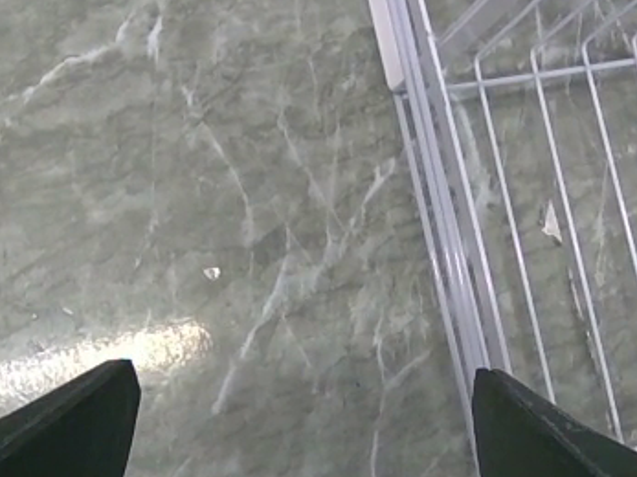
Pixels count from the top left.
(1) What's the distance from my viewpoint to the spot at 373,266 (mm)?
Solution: About 358 millimeters
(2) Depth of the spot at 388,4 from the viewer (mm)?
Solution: About 329 millimeters
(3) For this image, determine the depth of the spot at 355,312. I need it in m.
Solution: About 0.353 meters
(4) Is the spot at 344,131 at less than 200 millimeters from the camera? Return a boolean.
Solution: False
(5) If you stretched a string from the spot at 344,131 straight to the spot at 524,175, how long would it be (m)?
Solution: About 0.098 meters
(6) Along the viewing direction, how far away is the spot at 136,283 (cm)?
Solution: About 34.1 centimeters
